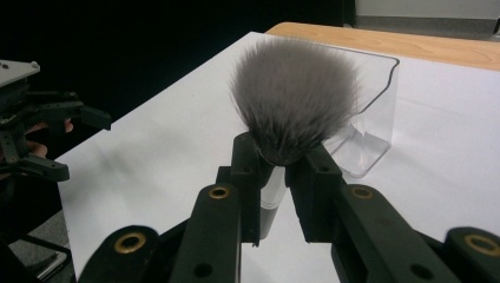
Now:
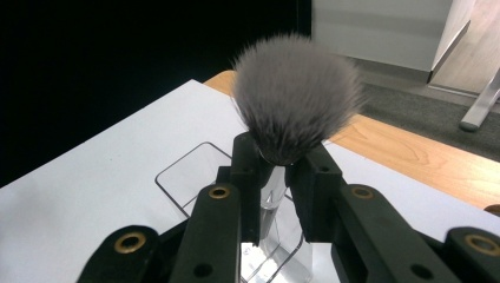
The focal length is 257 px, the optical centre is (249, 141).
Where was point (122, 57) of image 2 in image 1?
[180, 29]
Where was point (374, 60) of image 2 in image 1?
[427, 16]
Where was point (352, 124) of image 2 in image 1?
[415, 44]
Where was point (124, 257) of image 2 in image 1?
on the gripper
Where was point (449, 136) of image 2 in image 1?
out of view
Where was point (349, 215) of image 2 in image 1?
on the gripper
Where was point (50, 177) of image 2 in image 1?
[146, 113]
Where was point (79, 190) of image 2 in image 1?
[173, 117]
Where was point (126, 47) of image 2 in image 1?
[183, 19]
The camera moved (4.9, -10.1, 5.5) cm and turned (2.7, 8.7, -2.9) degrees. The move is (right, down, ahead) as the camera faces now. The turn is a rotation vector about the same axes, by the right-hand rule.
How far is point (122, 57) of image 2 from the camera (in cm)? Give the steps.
Same point in image 1: (180, 29)
Lens distortion: small
Without the rotation = (180, 29) rotated by (-2.7, -8.7, 2.9) degrees = (144, 33)
Parallax in y = 33 - 57 = -24 px
Pixels from centre = 33 - 141 = -108 px
Depth = (focal length * move down - pixels from centre * move ahead) / parallax = (257 * (-10.1) - (-108) * 5.5) / (-24) = (-2595.7 - (-594)) / (-24) = -2001.7 / (-24) = 83.4 cm
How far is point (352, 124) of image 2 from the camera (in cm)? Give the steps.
Same point in image 1: (415, 44)
Lens distortion: small
Without the rotation = (415, 44) rotated by (-2.7, -8.7, 2.9) degrees = (366, 71)
Parallax in y = 71 - 124 = -53 px
Pixels from centre = 71 - 141 = -70 px
Depth = (focal length * move down - pixels from centre * move ahead) / parallax = (257 * (-10.1) - (-70) * 5.5) / (-53) = (-2595.7 - (-385)) / (-53) = -2210.7 / (-53) = 41.7 cm
